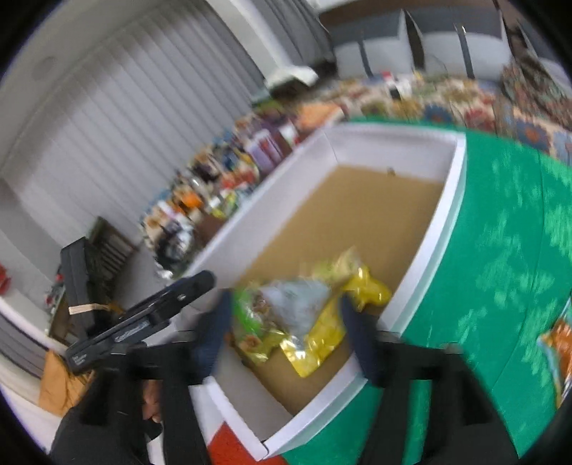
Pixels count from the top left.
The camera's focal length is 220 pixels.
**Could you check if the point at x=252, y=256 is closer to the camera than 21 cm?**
No.

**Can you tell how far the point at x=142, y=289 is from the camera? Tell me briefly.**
Somewhere near 172.5 cm.

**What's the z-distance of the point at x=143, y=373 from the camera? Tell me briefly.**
Maybe 6.2 cm.

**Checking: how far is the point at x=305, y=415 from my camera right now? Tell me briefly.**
Maybe 13.8 cm.

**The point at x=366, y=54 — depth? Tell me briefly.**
Depth: 88.2 cm.

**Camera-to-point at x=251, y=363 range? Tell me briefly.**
About 29.3 cm.

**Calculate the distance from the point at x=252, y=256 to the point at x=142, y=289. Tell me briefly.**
About 187.0 cm apart.

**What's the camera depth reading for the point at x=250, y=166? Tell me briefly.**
Its depth is about 72.6 cm.

